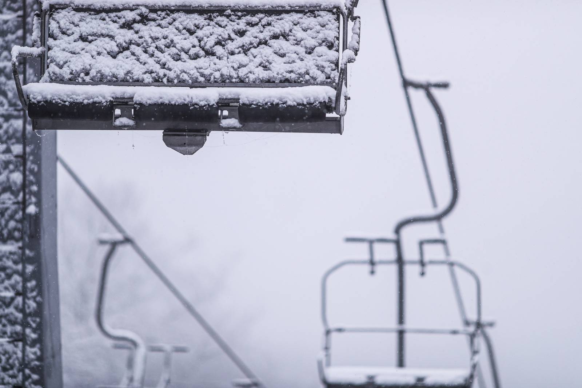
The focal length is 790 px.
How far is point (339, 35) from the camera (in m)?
3.177
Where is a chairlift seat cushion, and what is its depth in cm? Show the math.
Position in the image: (177, 103)
Edges: (30, 101), (328, 103)
Span in the image = √((328 − 30)² + (103 − 101)²) = 298 px
True span ≈ 119.4 cm
Depth = focal length × true span ÷ span in the image = 790 × 119.4 ÷ 298 = 316.5 cm
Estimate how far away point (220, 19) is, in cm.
325.7
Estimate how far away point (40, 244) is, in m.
4.360
